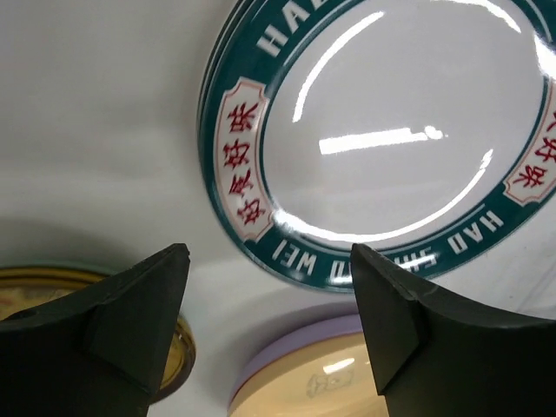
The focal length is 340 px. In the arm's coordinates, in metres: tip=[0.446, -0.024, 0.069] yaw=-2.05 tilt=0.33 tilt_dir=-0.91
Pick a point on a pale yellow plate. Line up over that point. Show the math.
Pale yellow plate: at (323, 380)
Where the gripper would land: (260, 210)
Offset right in the image: about 0.049 m
Offset up in the image: about -0.200 m
Image right, in the arm's axes = (cos(yaw), sin(yaw)) = (cos(-2.05), sin(-2.05)) = (-0.461, -0.887)
Image up, in the arm's axes = (-sin(yaw), cos(yaw)) = (0.887, -0.461)
Move = offset right * image right + offset up * image up = 0.049 * (-0.461, -0.887) + (-0.200) * (0.887, -0.461) = (-0.200, 0.049) m
Goal = tip + move = (0.446, -0.024) + (-0.200, 0.049) = (0.246, 0.025) m
Distance to move = sqrt((-0.200)^2 + 0.049^2) = 0.206 m
Lined up already (within 0.02 m)? 0.206 >= 0.02, so no
